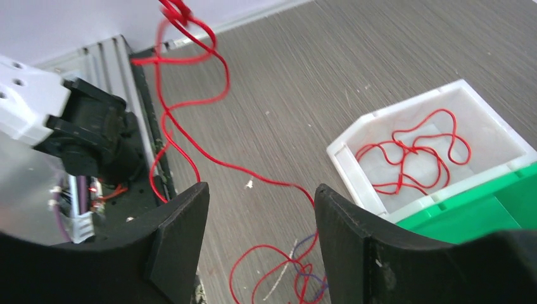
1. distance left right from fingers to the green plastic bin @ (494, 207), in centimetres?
right: 28.4 centimetres
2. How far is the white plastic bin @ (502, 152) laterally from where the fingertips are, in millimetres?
right: 270 millimetres
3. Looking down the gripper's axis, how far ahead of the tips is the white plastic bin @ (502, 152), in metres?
0.115 metres
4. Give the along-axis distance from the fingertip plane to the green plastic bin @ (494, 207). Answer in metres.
0.081 metres
